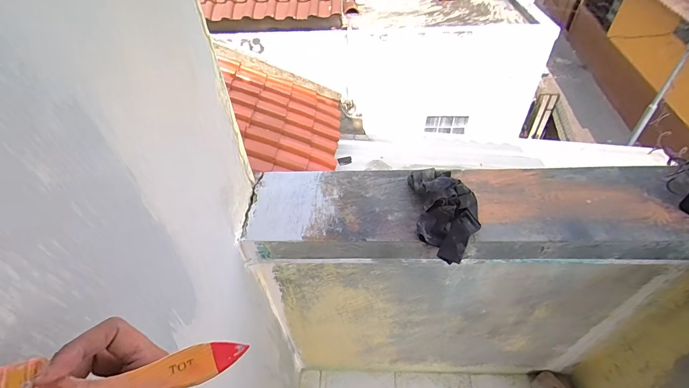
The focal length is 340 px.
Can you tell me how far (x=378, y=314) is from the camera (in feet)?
3.42

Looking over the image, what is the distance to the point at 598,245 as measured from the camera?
0.71 m

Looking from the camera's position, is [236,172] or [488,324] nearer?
[236,172]

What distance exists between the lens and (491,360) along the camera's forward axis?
4.437 feet

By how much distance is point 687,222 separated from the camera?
0.71 meters

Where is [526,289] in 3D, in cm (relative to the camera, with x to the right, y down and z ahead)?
(52.3, 27.4, 96.7)

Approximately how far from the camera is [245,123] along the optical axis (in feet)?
9.07

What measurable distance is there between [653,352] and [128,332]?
135.5 cm

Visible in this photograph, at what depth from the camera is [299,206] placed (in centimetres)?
78.0

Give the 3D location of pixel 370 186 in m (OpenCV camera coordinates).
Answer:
(0.062, -0.017, 0.816)

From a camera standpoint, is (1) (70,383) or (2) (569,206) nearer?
(1) (70,383)

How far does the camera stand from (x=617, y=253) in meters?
0.71

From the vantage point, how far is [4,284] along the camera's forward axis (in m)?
0.24

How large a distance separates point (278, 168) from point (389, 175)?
1.90 metres

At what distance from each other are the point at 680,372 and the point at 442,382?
728mm

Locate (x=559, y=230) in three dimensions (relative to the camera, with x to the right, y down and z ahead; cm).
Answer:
(44.6, 7.5, 69.9)

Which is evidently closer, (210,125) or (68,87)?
(68,87)

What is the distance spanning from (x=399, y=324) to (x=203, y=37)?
95.3cm

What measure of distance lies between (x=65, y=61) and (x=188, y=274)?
314 millimetres

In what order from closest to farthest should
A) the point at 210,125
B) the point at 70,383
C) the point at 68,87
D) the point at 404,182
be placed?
the point at 70,383 → the point at 68,87 → the point at 210,125 → the point at 404,182

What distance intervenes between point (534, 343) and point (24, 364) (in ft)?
4.42

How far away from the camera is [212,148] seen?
60.2cm

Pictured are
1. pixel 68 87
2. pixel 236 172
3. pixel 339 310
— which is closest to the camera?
pixel 68 87
